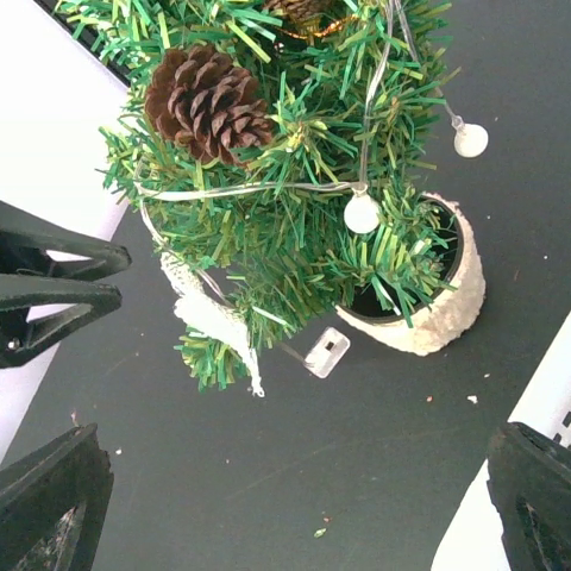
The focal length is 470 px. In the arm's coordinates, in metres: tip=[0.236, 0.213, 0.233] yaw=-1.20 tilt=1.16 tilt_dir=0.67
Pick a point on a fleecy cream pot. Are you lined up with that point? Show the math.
Fleecy cream pot: at (445, 309)
Going straight down, the gripper lands at: (475, 524)
Gap right in the picture ≈ -0.005 m
Gap up in the picture ≈ 0.124 m
Picture right, in the arm's axes = (cos(yaw), sin(yaw)) = (cos(-1.20), sin(-1.20)) = (0.362, -0.932)
Picture up, in the arm's axes = (-sin(yaw), cos(yaw)) = (0.932, 0.362)
Move = gap right × picture right + gap up × picture up = -0.005 × (0.362, -0.932) + 0.124 × (0.932, 0.362) = (0.114, 0.050) m
Target = tip + move = (0.236, 0.213) + (0.114, 0.050) = (0.350, 0.263) m
Length of the move = √(0.114² + 0.050²) = 0.124 m
Lined up (within 0.02 m)? 0.124 ≥ 0.02, so no
